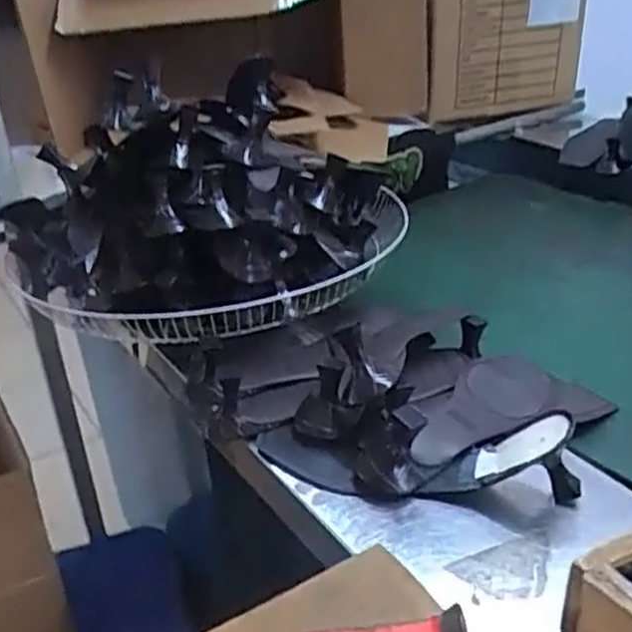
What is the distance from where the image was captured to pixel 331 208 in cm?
77.8

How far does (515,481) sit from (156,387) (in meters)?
1.02

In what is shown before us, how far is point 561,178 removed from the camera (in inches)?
45.62

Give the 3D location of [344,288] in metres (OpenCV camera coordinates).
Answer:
(0.027, -0.026, 0.729)

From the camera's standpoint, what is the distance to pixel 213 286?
2.226 feet

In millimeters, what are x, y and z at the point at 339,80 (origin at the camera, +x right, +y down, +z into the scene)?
(42, -423, 1385)

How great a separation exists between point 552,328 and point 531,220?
156 mm

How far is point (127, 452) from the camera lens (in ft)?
5.29

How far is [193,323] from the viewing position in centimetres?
67.8

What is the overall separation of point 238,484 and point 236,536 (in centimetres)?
8.5

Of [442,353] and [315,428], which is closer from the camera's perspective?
[315,428]

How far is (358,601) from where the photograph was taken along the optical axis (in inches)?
16.72

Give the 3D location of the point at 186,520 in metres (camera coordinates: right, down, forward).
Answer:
(-0.209, 0.332, 1.222)

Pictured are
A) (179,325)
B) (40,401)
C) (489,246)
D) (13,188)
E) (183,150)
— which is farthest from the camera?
(40,401)

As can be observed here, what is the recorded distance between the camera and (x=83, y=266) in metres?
0.74

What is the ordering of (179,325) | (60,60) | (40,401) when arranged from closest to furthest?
(179,325), (60,60), (40,401)

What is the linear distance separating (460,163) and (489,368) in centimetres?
79.5

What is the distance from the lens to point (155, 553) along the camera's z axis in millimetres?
1216

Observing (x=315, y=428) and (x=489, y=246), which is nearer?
(x=315, y=428)

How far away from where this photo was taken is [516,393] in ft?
2.06

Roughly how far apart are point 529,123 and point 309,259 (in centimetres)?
72.2

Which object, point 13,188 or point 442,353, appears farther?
point 13,188

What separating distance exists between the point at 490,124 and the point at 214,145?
26.04 inches
